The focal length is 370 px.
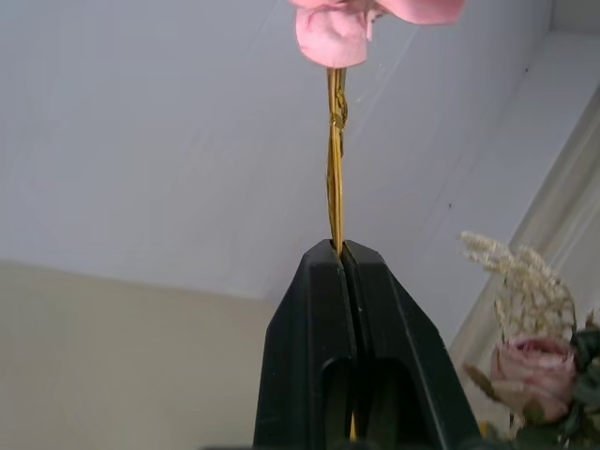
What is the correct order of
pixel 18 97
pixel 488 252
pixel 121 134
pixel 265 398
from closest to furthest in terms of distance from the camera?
pixel 265 398 → pixel 488 252 → pixel 18 97 → pixel 121 134

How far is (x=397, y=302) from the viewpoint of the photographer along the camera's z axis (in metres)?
0.07

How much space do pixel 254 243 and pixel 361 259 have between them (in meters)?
0.76

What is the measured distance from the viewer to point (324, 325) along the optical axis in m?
0.06

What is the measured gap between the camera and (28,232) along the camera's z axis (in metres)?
0.48

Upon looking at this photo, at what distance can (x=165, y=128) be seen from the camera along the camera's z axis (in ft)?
1.85

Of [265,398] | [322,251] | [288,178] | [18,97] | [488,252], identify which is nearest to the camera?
[265,398]

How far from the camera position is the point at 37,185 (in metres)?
0.47

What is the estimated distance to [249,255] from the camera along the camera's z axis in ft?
2.75

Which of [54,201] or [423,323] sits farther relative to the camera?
[54,201]

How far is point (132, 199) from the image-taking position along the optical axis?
22.58 inches

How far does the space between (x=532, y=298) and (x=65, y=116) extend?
52.9 centimetres

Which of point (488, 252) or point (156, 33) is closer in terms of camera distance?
point (488, 252)

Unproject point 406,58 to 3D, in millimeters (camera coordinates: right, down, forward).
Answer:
(255, -407, 889)

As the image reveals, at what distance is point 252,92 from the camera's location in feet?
2.12

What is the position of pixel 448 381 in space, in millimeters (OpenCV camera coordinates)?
(24, 25, 60)

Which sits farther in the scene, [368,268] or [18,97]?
[18,97]

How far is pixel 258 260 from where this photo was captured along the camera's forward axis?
0.86 meters

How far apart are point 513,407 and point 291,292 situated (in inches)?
6.35

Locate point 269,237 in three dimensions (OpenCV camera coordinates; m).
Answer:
(-0.072, 0.026, 0.861)

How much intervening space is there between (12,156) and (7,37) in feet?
0.43

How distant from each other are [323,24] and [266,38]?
0.60 m

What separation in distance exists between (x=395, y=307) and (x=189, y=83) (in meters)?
0.57
